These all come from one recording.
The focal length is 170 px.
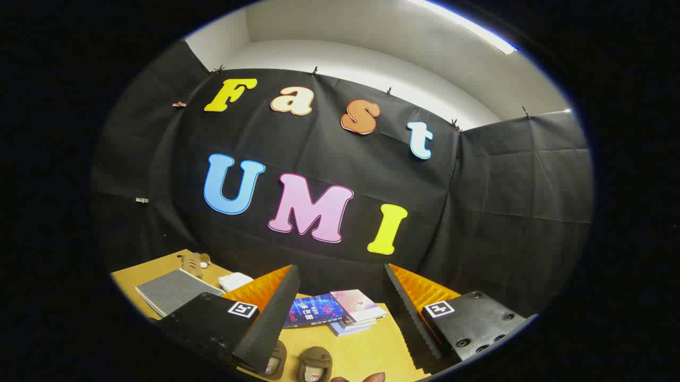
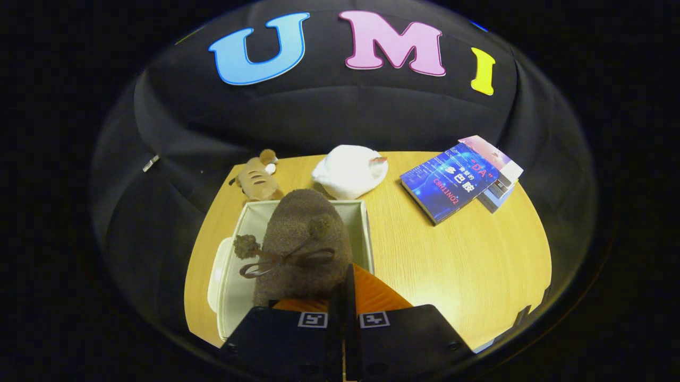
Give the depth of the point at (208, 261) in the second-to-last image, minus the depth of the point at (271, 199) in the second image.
6.7 inches

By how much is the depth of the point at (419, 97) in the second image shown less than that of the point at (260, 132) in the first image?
10.8 inches

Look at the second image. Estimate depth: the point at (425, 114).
20.6 inches

